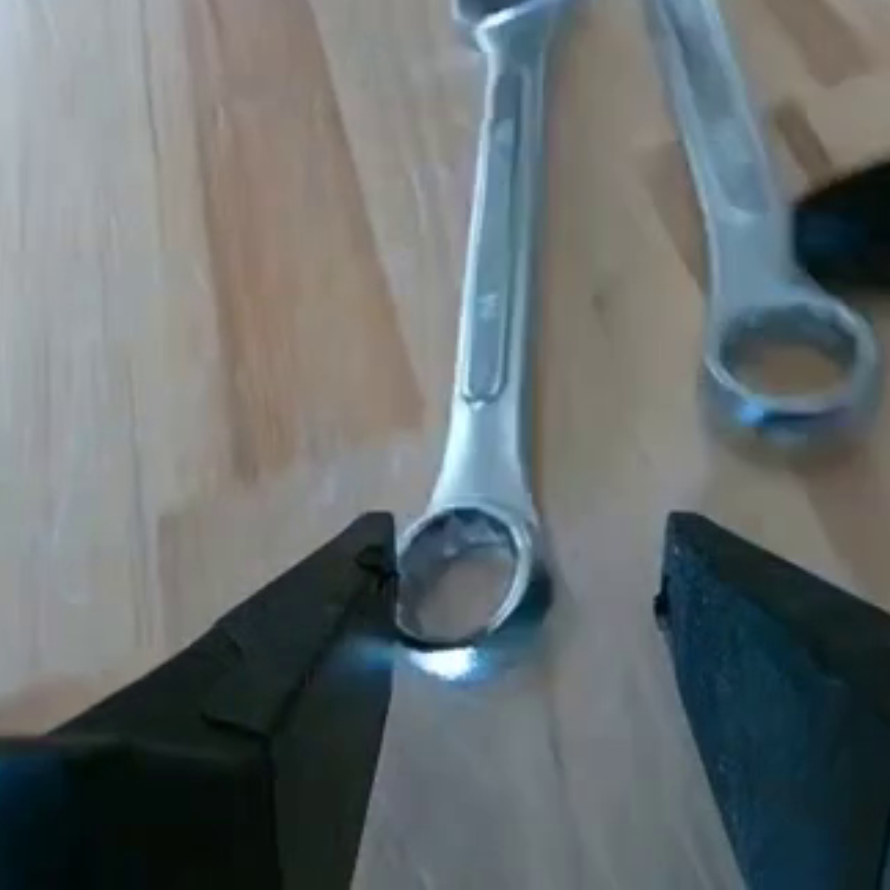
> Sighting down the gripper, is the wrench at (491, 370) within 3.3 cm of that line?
Yes.
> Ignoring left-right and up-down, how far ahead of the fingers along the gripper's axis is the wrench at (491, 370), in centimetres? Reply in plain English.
I'd say 2.7 cm.
